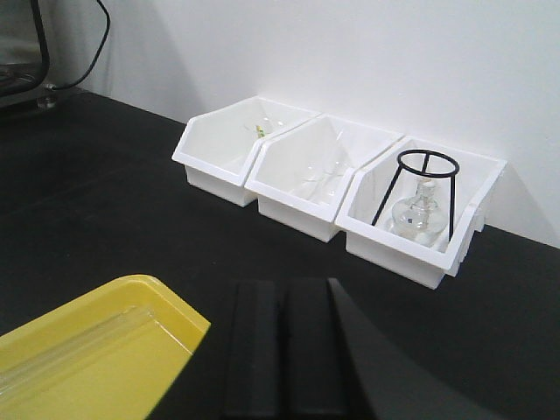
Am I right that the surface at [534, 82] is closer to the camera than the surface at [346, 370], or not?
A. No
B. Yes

A

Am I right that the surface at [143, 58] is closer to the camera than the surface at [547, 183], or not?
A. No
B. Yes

A

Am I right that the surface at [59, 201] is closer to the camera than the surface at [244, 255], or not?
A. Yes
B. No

B

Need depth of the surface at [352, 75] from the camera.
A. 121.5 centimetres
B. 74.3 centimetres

B

